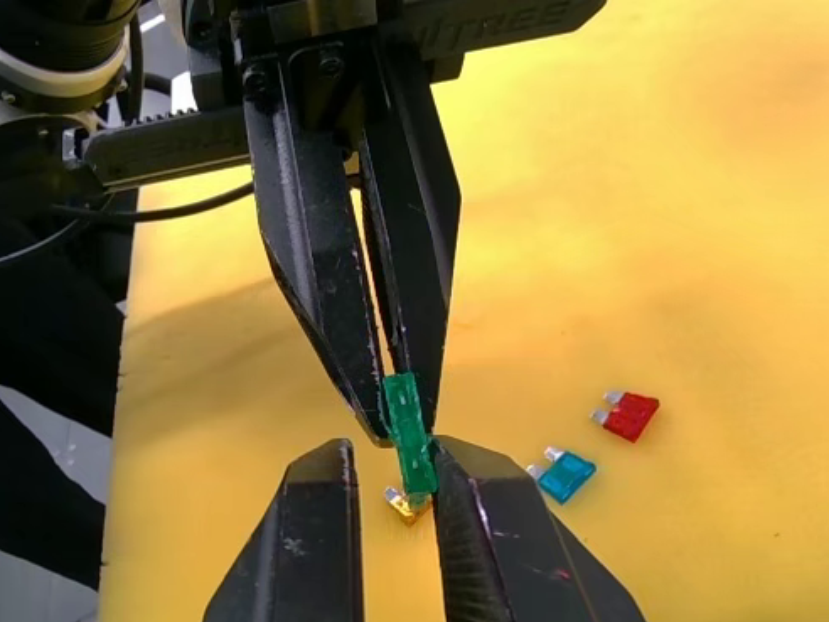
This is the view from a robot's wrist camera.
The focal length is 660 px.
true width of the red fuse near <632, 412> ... 19mm.
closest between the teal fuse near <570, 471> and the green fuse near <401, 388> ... The green fuse.
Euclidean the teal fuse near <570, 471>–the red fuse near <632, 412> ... 31mm.
